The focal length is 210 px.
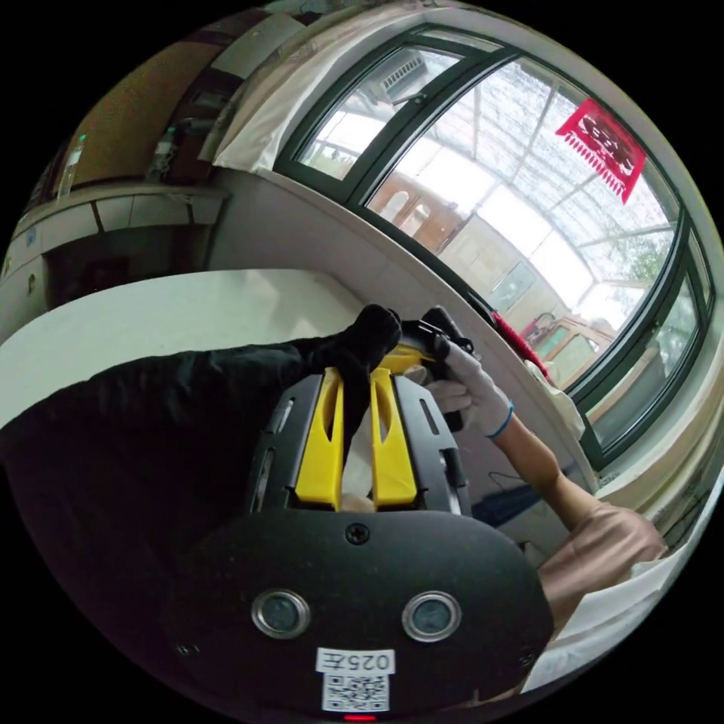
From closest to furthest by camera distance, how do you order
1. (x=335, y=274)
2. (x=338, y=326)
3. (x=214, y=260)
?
(x=338, y=326), (x=335, y=274), (x=214, y=260)

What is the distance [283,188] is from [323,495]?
1003 millimetres

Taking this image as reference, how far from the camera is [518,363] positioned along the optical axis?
527 mm

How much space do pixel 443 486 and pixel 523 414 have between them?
70.5cm

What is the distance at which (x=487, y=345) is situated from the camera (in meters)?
0.551

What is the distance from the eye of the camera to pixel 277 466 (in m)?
0.067

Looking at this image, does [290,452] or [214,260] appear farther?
[214,260]

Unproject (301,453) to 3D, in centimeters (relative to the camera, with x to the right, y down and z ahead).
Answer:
(-2.4, 3.2, 7.3)

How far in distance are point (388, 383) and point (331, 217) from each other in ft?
2.383

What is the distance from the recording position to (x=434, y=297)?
57.1 cm

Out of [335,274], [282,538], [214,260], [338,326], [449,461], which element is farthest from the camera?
[214,260]

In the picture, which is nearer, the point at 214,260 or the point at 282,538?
the point at 282,538

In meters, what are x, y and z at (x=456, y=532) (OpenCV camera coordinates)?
(0.025, 0.044, 0.043)

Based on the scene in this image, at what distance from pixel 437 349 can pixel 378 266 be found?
506mm

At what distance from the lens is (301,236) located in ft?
2.214

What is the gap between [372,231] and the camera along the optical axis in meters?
0.570

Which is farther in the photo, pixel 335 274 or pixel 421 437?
pixel 335 274

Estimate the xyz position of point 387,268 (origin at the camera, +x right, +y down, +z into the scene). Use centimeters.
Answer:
(6.7, -30.3, 59.8)

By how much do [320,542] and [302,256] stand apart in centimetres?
83.7

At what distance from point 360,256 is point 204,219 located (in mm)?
936

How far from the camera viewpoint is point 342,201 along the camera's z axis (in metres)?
0.865

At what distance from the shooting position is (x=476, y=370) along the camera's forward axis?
8.21 inches

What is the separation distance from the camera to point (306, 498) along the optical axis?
6.0 centimetres
